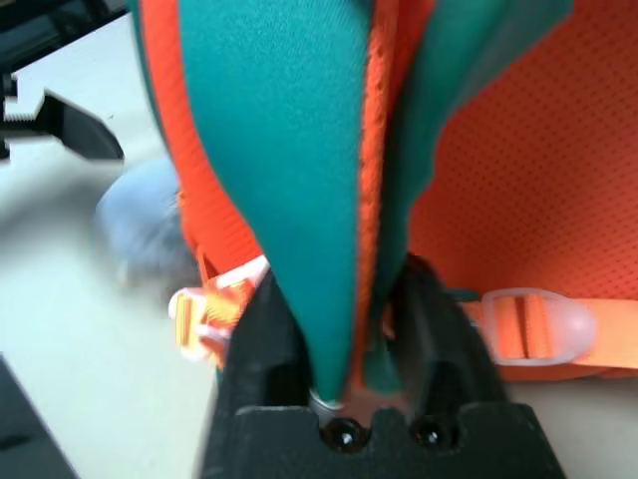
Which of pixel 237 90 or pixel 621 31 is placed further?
pixel 621 31

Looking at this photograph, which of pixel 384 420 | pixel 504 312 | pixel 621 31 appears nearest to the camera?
pixel 384 420

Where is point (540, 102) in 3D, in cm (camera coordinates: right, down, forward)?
(6.6, -3.9, 11.3)

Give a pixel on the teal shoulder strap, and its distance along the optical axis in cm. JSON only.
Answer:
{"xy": [284, 180], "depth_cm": 7.4}

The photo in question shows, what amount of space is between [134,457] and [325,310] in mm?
202

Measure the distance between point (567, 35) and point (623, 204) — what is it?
54mm

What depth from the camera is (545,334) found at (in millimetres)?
140

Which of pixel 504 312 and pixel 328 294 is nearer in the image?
pixel 328 294

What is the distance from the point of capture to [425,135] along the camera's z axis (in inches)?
3.01

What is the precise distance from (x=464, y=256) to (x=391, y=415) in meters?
0.09

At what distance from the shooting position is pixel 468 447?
0.196 ft

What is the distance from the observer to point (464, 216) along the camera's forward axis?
135 millimetres

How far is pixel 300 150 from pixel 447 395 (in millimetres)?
55

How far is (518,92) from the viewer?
0.11m

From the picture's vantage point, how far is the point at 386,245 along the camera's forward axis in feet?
0.29

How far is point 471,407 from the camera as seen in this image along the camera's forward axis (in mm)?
66

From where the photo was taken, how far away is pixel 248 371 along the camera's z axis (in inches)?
2.97

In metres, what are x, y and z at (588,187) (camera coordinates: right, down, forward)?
(0.087, -0.016, 0.123)
